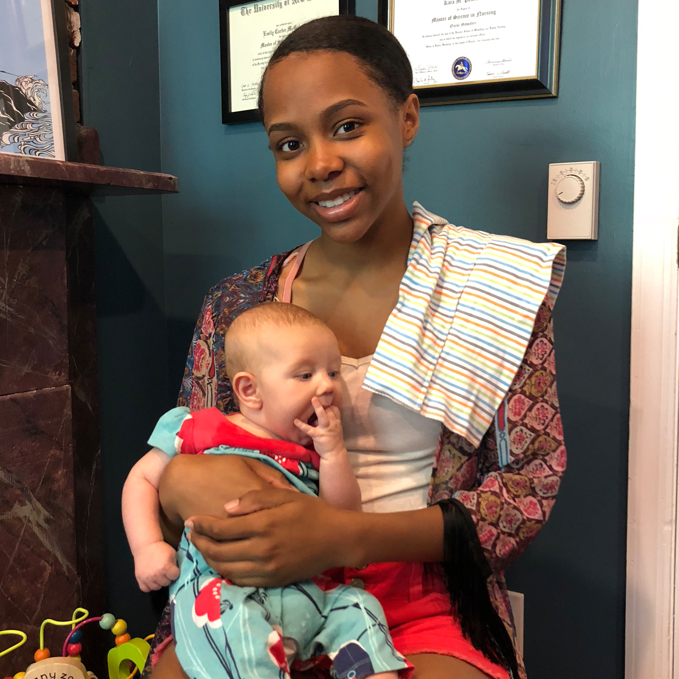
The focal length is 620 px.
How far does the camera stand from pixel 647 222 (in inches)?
48.8

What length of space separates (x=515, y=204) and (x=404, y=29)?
0.49m

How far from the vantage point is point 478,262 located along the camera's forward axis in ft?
3.48

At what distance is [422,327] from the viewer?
40.5 inches

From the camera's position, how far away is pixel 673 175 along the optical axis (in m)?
1.21

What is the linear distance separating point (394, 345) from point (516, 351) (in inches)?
7.6

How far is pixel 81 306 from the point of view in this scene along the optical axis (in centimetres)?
153

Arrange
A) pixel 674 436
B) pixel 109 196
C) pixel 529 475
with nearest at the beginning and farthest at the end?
pixel 529 475, pixel 674 436, pixel 109 196

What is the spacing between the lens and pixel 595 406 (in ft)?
4.38

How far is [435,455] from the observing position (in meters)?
1.04

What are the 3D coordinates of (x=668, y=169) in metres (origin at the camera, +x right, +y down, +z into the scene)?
(0.64, -0.33, 1.22)

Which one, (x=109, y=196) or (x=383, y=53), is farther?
(x=109, y=196)

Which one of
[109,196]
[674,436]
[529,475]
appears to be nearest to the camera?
[529,475]

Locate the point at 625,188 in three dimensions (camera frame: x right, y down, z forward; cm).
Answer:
(58, -31, 127)

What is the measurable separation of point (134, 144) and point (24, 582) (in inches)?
46.1

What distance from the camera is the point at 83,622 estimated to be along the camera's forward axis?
1.29 m

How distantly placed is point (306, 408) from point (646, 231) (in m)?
0.79

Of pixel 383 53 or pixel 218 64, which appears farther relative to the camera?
pixel 218 64

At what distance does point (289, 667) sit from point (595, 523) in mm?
819

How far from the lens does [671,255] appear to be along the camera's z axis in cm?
122

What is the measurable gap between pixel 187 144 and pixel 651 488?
1.50 m

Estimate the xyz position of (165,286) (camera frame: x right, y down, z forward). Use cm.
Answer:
(-53, -16, 192)

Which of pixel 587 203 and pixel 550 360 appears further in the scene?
pixel 587 203
